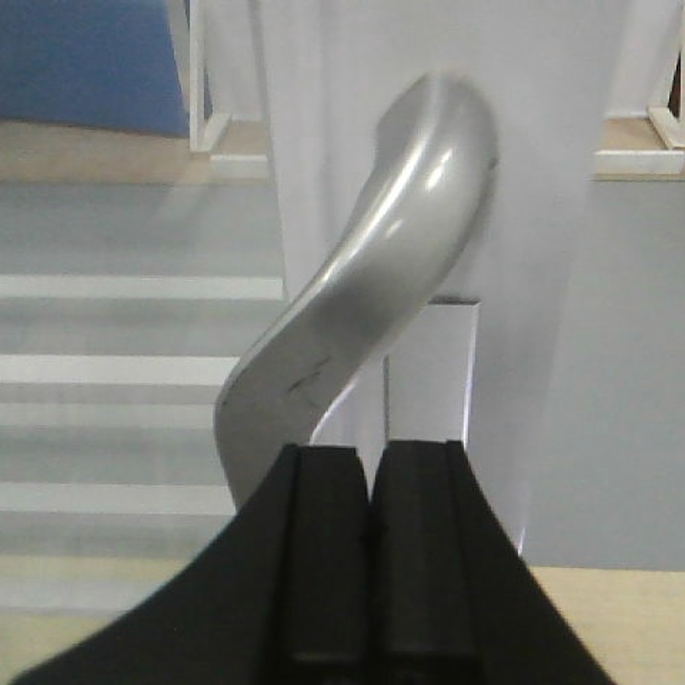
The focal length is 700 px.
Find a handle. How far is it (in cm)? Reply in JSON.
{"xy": [378, 286], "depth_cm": 15.4}
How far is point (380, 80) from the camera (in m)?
0.172
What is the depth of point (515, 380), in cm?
23.4
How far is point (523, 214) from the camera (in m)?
0.193
